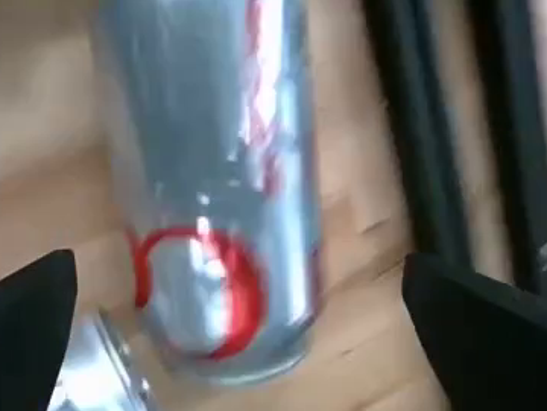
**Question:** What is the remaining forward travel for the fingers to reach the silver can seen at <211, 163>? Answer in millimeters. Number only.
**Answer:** 41

